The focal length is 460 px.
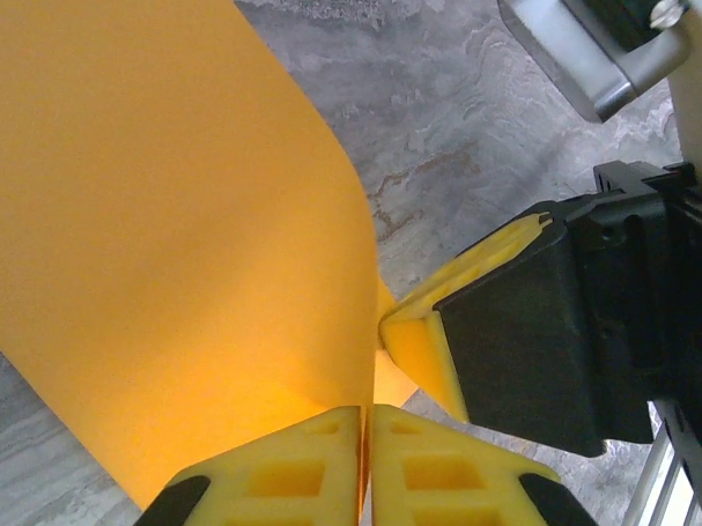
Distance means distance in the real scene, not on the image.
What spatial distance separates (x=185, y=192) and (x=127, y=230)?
19mm

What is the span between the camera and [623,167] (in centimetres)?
14.3

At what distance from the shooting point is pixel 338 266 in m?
0.155

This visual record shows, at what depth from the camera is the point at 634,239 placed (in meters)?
0.104

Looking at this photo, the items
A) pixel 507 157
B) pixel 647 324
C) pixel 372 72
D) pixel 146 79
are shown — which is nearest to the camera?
pixel 647 324

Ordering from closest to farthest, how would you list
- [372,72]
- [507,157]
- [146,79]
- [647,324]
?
[647,324] < [146,79] < [372,72] < [507,157]

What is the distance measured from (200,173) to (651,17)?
0.385 feet

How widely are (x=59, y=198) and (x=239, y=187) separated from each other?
1.89 inches

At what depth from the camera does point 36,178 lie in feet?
0.369

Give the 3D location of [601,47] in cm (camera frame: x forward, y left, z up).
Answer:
(9.8, -5.5, 4.7)

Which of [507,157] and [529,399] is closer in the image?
[529,399]

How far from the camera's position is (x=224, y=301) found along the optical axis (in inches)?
5.29

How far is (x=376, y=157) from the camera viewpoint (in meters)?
0.167

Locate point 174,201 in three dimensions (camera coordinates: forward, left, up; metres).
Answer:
(0.130, 0.051, 0.018)

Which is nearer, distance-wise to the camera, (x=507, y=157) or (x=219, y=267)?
(x=219, y=267)

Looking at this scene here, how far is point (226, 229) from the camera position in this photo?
137 mm

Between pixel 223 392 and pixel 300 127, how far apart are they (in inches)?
3.47

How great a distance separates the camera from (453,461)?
7.0cm

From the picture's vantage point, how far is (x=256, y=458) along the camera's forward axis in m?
0.070

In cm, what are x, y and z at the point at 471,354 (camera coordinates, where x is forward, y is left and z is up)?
(12.1, -3.2, -2.4)

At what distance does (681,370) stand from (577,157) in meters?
0.156

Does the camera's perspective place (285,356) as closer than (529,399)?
No

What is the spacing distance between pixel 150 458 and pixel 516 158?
7.29 inches
